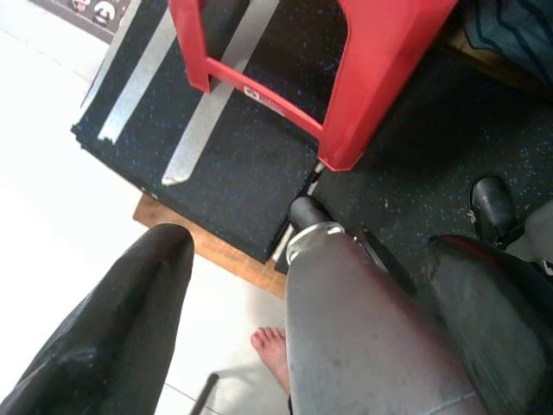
Could you estimate how far the speckled black mat near (215,147) is from the camera? 64.3 cm
Along the viewing direction, how far away is the spot at (101,70)? 68.1 cm
Nearer to camera: the spot at (493,132), or the spot at (529,52)? the spot at (529,52)
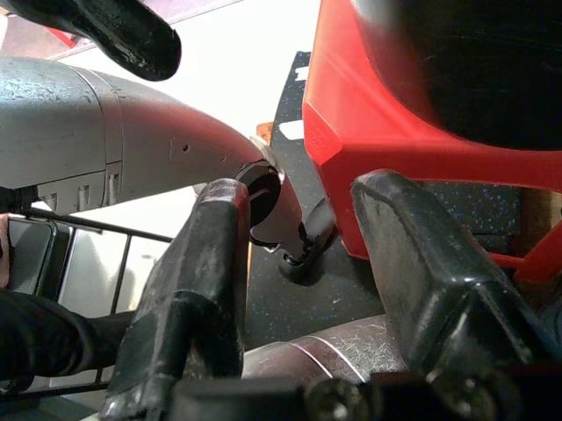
Could you estimate how far the spot at (395,113) is from the camera? 27.1 cm
Along the viewing direction, how far away is the spot at (346,277)? 71.4 cm
Nearer to camera: the red stool near (412,117), or the spot at (209,235)? the spot at (209,235)
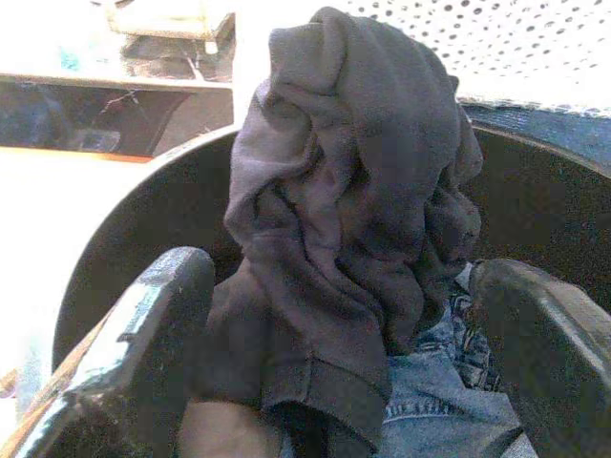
Could you estimate how far the jeans near (449,400) is from the camera? 26.6 cm
Along the viewing direction, how far away is the garment near (354,191)? 21.5 cm
Nearer to camera: the spot at (463,341), or the spot at (333,329)? the spot at (333,329)
